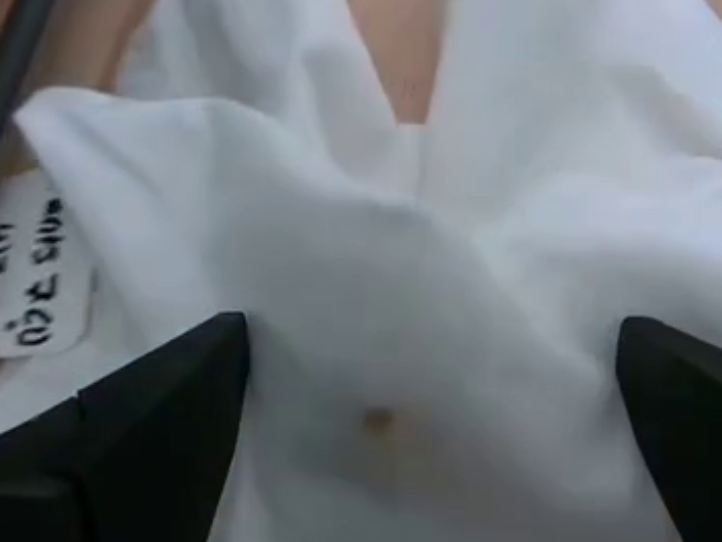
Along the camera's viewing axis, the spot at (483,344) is 10.7 centimeters out.
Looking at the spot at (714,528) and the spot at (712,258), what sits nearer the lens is the spot at (714,528).
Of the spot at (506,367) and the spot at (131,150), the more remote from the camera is the spot at (131,150).
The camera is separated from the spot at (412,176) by 13.4 centimeters.
